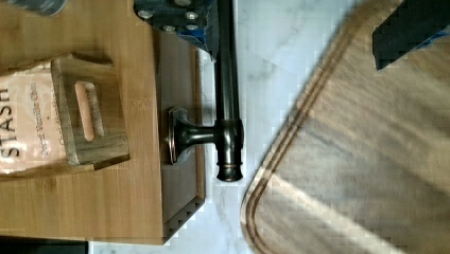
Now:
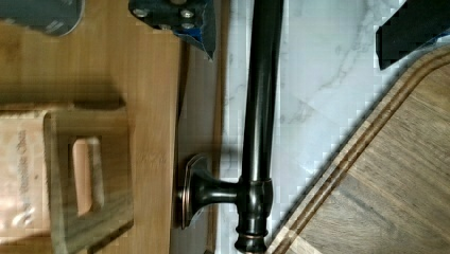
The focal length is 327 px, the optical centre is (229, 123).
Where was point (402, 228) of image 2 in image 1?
[359, 156]
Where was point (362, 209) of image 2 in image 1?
[324, 144]
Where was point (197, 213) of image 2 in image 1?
[183, 153]
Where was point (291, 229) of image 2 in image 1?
[266, 168]
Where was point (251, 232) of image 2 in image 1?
[227, 162]
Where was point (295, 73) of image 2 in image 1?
[257, 37]
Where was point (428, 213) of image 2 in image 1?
[378, 139]
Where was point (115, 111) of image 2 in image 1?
[104, 65]
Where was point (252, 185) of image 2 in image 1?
[225, 125]
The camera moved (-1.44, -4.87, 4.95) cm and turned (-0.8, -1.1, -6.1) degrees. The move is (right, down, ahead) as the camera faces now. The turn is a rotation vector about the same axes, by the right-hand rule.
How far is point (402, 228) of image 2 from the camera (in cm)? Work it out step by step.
In image 1: (359, 156)
Lens distortion: small
Without the rotation = (359, 156) rotated by (0.8, 1.1, 6.1) degrees = (362, 166)
Disparity in y = 166 - 228 = -62 px
Pixels from centre = 166 - 123 = 43 px
Depth = (focal length * move down - pixels from centre * move ahead) / disparity = (327 * (-4.87) - 43 * 4.95) / (-62) = (-1592.49 - 212.85) / (-62) = -1805.34 / (-62) = 29.1 cm
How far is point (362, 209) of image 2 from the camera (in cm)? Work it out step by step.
In image 1: (324, 144)
Lens distortion: small
Without the rotation = (324, 144) rotated by (0.8, 1.1, 6.1) degrees = (328, 150)
Disparity in y = 150 - 209 = -59 px
Pixels from centre = 150 - 123 = 27 px
Depth = (focal length * move down - pixels from centre * move ahead) / disparity = (327 * (-4.87) - 27 * 4.95) / (-59) = (-1592.49 - 133.65) / (-59) = -1726.14 / (-59) = 29.3 cm
